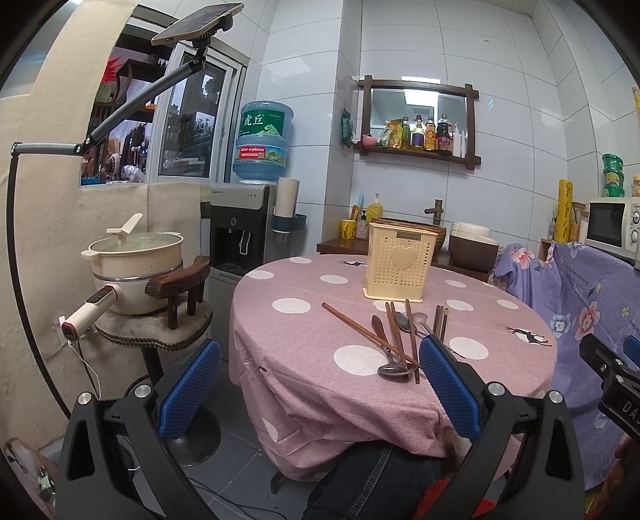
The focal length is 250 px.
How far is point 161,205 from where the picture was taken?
0.832 m

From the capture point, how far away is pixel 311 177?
1.145m

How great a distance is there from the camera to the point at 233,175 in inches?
45.45

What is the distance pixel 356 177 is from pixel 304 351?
4.435 feet

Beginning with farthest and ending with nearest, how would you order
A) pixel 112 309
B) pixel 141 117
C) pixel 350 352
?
pixel 141 117 → pixel 112 309 → pixel 350 352

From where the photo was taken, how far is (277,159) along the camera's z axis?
1.023 metres

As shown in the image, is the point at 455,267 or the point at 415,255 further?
the point at 455,267

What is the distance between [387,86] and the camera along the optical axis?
1197 mm

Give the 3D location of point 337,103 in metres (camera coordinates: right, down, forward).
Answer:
(0.090, -0.851, 1.056)

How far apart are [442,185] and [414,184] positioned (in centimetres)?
17.5

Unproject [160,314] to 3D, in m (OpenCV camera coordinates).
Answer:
(-0.405, 0.116, 0.518)

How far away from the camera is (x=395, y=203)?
1392 mm

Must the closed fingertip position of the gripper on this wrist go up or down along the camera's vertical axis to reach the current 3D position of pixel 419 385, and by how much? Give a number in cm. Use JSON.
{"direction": "down", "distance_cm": 10.2}

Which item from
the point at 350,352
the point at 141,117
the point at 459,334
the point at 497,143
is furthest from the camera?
the point at 497,143

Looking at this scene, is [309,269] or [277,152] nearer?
[309,269]

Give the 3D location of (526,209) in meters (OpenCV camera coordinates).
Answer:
(1.245, -0.356, 1.061)

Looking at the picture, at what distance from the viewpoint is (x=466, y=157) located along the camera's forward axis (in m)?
1.104

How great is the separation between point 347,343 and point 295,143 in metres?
1.109

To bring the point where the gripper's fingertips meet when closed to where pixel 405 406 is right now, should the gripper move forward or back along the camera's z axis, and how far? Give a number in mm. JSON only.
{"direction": "forward", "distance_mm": 85}

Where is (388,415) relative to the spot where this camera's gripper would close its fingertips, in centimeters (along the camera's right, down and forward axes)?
(7.0, 11.6, 8.2)

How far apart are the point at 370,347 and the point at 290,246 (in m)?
0.996

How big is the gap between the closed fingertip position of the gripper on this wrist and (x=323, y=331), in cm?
24.2

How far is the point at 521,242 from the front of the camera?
1.116 metres

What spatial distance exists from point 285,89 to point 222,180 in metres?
0.629

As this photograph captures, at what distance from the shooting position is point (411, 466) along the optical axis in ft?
0.667

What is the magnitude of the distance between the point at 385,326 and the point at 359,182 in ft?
4.063

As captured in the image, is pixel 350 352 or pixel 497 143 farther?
pixel 497 143
